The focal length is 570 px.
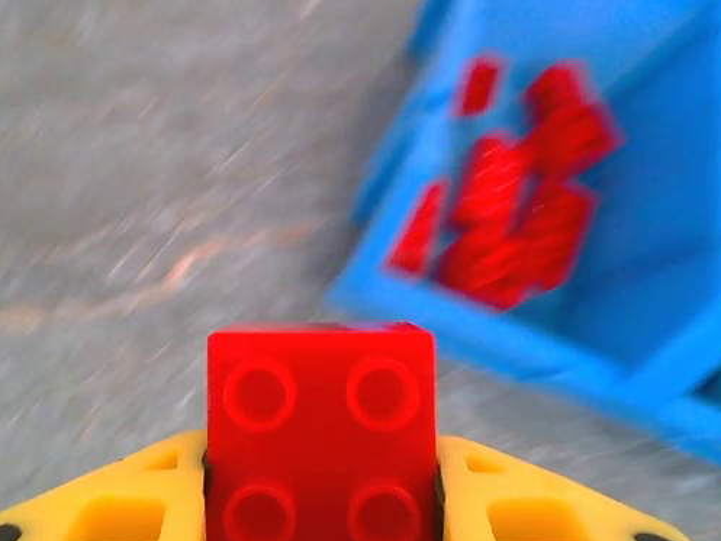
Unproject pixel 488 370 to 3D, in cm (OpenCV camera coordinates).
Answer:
(7.0, 5.5, 32.1)

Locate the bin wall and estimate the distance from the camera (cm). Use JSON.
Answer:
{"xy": [469, 321], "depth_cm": 26.3}

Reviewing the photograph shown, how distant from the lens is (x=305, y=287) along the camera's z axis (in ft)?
0.99

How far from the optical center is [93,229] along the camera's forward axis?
27.5 centimetres

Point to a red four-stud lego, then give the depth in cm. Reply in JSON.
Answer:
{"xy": [321, 459], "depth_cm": 7.5}

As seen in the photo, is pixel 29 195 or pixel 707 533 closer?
pixel 29 195

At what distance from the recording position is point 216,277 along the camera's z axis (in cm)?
28.8

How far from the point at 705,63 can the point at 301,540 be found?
0.34m

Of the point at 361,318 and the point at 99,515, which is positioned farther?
the point at 361,318

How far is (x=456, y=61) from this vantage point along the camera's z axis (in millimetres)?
236

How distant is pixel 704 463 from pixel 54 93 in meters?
0.42

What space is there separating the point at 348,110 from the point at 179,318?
0.17 m

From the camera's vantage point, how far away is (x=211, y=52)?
33.2 centimetres

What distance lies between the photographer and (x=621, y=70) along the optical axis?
37.9cm

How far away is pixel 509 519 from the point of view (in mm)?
72

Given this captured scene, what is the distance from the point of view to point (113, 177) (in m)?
0.29

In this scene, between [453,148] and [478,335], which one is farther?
[453,148]

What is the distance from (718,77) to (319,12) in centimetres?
23.1

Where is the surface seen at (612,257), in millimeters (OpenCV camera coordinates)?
(137, -7, 320)
